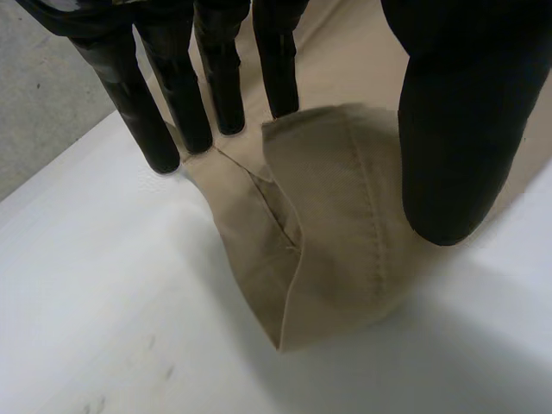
1. How far does the spot at 172,333 lie from the point of view of this shot (cm)?
I'd estimate 16.7 cm.
2. From where this photo was taken, how far away is the spot at 384,370 (cm)?
The camera is 11.1 cm from the spot at 384,370.
3. Who is nearer to the camera, the spot at 76,383 or the spot at 537,248?
The spot at 537,248 is closer to the camera.
4. Who's farther from the camera here, the spot at 76,392 or the spot at 477,327?
The spot at 76,392, by depth.
5. How far off is the spot at 129,364 from whoever took this picture (cm)?
About 16.7 cm.
